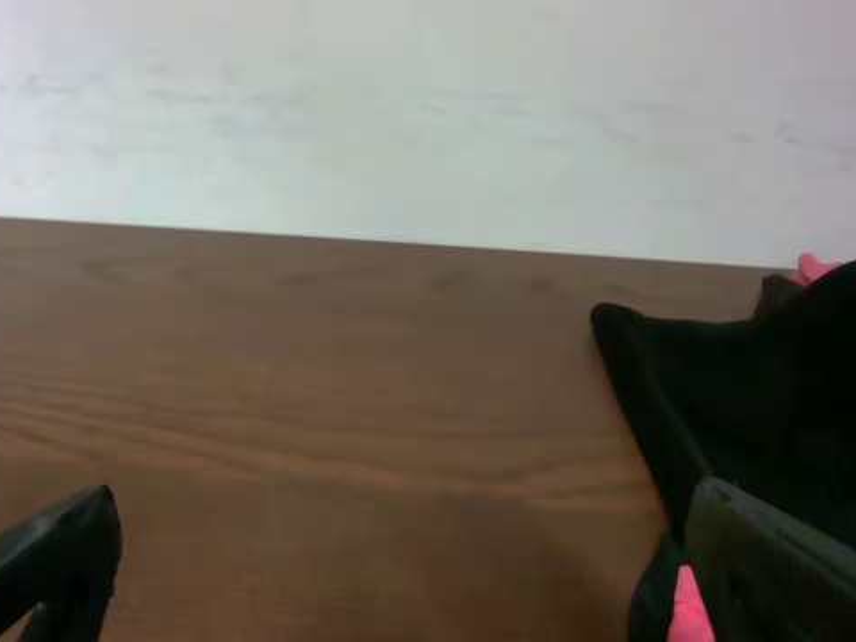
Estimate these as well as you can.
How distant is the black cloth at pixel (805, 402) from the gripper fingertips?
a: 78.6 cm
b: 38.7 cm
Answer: b
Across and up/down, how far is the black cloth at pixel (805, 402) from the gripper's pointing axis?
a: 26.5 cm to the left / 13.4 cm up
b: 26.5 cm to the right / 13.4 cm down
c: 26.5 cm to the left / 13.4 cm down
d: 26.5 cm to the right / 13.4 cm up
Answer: b
